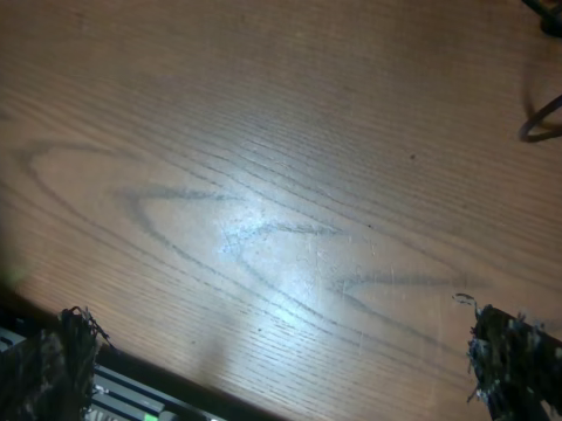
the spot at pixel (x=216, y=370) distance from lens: 36.1 centimetres
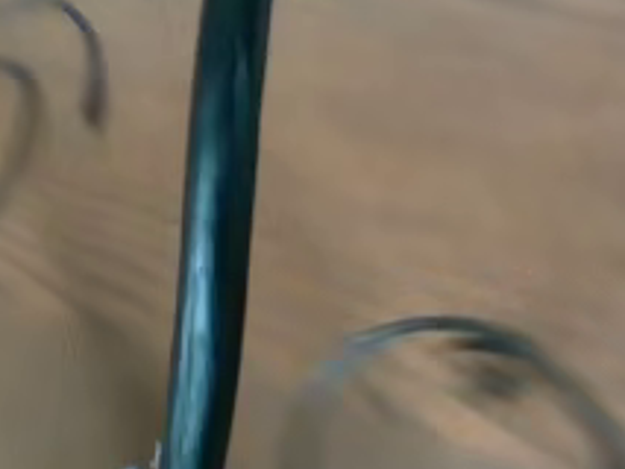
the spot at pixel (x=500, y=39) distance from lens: 49.5 centimetres
